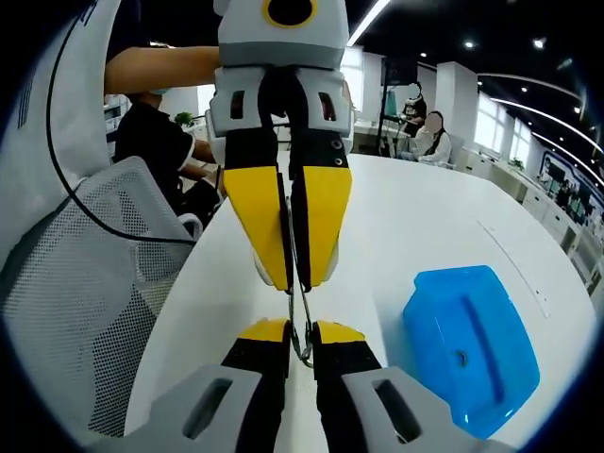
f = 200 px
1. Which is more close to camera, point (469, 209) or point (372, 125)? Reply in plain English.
Looking at point (469, 209) and point (372, 125), the camera sits closer to point (469, 209).
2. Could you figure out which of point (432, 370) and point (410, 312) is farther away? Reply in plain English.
Of the two, point (432, 370) and point (410, 312), the farther is point (410, 312).
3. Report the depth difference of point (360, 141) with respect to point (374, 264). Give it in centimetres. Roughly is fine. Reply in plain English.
Point (360, 141) is more remote from the camera than point (374, 264) by 190 cm.
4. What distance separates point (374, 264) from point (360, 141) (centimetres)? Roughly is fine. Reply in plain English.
The vector from point (374, 264) to point (360, 141) has a length of 228 cm.
